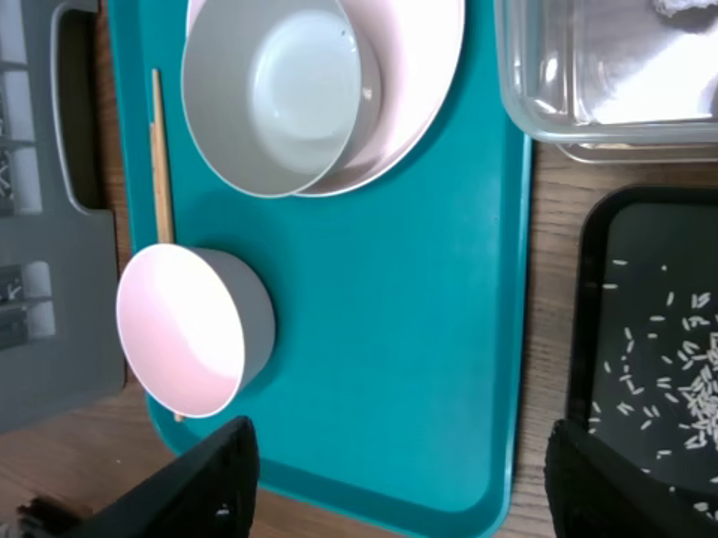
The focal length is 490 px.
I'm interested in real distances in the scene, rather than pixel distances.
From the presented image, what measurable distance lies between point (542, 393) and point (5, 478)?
0.638 metres

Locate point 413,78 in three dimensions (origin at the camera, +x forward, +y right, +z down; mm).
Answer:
(263, 30, -104)

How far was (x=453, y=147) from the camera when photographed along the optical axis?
26.9 cm

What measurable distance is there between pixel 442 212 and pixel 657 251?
11.4 centimetres

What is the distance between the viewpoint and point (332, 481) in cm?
35.4

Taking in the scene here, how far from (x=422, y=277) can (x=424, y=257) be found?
12mm

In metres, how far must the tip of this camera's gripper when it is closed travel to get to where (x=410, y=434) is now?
0.235

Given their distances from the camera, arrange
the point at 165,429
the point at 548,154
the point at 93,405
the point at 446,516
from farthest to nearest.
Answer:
the point at 93,405
the point at 165,429
the point at 446,516
the point at 548,154

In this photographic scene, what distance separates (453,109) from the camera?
265mm

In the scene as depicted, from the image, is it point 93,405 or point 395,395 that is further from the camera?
point 93,405

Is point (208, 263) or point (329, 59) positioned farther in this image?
point (208, 263)

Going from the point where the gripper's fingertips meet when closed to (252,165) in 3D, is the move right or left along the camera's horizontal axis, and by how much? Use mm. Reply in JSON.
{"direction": "left", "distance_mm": 73}

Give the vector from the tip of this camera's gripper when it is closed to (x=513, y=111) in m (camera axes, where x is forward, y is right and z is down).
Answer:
(0.058, 0.042, -0.086)

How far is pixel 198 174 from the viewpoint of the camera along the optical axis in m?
0.368

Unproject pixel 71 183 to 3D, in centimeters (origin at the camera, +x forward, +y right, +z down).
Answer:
(39.2, -22.1, -6.7)

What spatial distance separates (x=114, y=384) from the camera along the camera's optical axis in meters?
0.448

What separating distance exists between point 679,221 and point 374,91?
6.51 inches

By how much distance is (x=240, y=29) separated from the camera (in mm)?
294

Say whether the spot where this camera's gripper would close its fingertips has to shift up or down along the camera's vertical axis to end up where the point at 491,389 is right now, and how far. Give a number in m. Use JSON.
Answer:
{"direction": "down", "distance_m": 0.037}

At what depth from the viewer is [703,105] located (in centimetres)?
20.5

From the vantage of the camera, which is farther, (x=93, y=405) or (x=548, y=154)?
(x=93, y=405)

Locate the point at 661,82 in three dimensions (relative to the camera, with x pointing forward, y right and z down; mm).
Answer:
(212, 140, -86)

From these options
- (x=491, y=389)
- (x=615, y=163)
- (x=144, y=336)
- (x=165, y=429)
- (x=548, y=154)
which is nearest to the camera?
(x=615, y=163)

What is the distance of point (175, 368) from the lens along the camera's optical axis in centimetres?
36.9

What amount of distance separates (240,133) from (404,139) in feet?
0.365

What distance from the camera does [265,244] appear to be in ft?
1.142

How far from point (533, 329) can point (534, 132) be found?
5.63 inches
